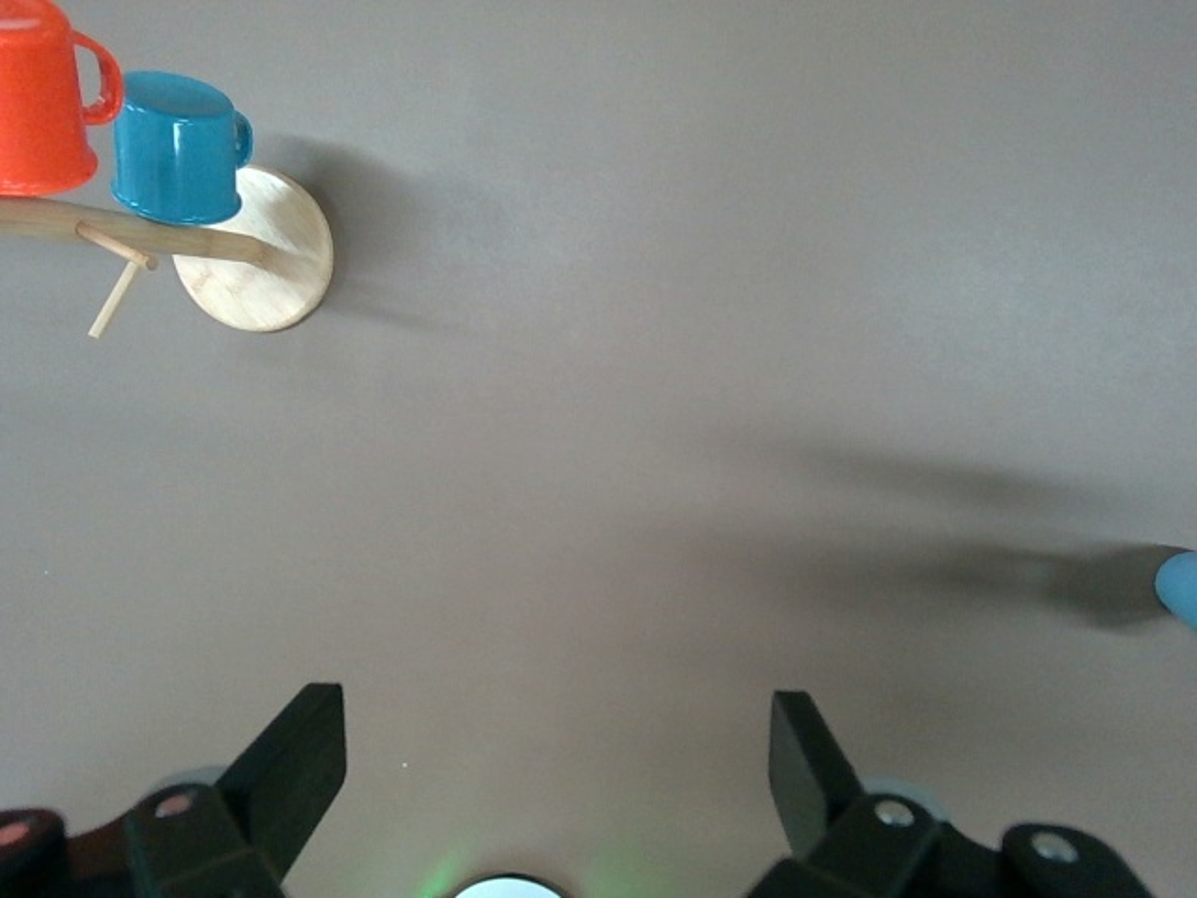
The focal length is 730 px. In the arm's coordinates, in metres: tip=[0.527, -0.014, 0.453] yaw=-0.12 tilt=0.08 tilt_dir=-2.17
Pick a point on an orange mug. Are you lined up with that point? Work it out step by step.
Orange mug: at (43, 98)
Where the gripper would land: (612, 444)
Offset right in the image: about -0.242 m
Offset up in the image: about 0.198 m
Image right, in the arm's axes = (cos(yaw), sin(yaw)) = (cos(-0.12), sin(-0.12)) = (0.993, -0.120)
Image up, in the arm's axes = (-sin(yaw), cos(yaw)) = (0.120, 0.993)
Move = offset right * image right + offset up * image up = -0.242 * (0.993, -0.120) + 0.198 * (0.120, 0.993) = (-0.217, 0.226) m
Target = tip + move = (0.527, -0.014) + (-0.217, 0.226) = (0.310, 0.212) m
Length of the move = sqrt((-0.217)^2 + 0.226^2) = 0.313 m
Lined up (within 0.02 m)? 0.313 >= 0.02, so no
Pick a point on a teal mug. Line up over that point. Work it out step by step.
Teal mug: at (176, 144)
Where the gripper would land: (612, 444)
Offset right in the image: about -0.255 m
Offset up in the image: about 0.209 m
Image right, in the arm's axes = (cos(yaw), sin(yaw)) = (cos(-0.12), sin(-0.12)) = (0.993, -0.120)
Image up, in the arm's axes = (-sin(yaw), cos(yaw)) = (0.120, 0.993)
Move = offset right * image right + offset up * image up = -0.255 * (0.993, -0.120) + 0.209 * (0.120, 0.993) = (-0.228, 0.238) m
Target = tip + move = (0.527, -0.014) + (-0.228, 0.238) = (0.299, 0.224) m
Length of the move = sqrt((-0.228)^2 + 0.238^2) = 0.330 m
Lined up already (within 0.02 m)? 0.330 >= 0.02, so no
